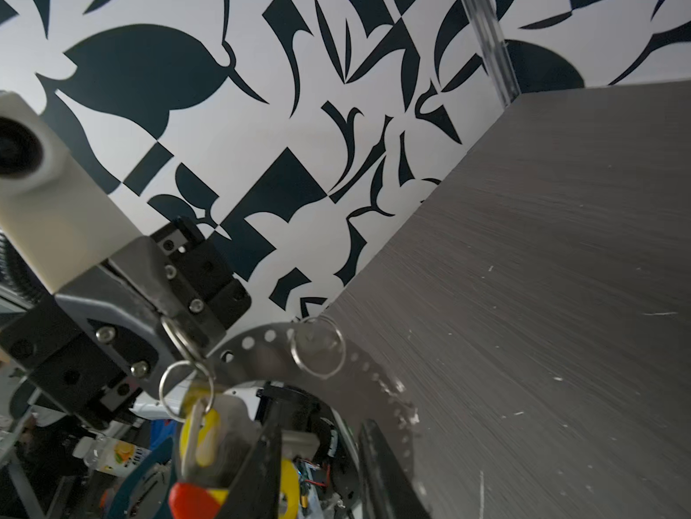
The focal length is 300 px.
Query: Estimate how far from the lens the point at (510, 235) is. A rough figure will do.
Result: I'd estimate 51 cm.
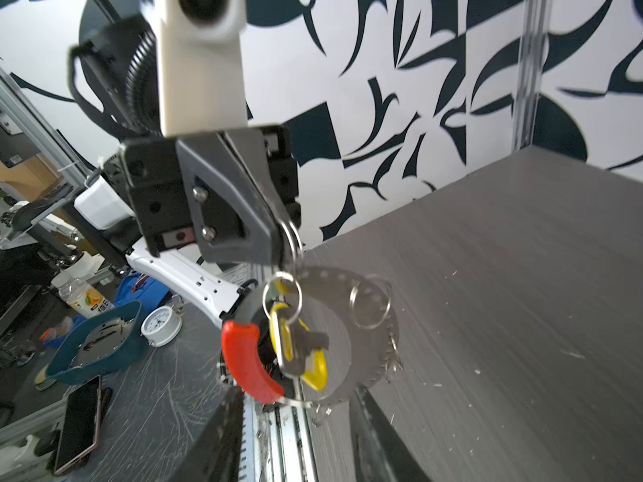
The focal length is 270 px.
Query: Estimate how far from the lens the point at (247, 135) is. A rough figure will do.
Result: I'd estimate 14 cm.
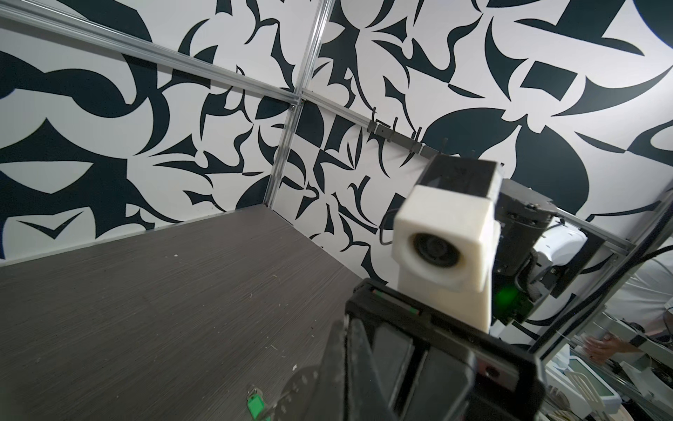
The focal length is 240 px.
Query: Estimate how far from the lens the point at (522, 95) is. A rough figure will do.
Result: I'd estimate 60 cm.
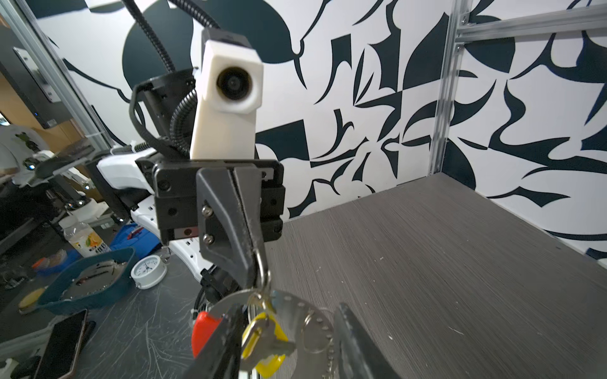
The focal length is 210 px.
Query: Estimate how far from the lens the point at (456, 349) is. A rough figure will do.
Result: I'd estimate 37 cm.
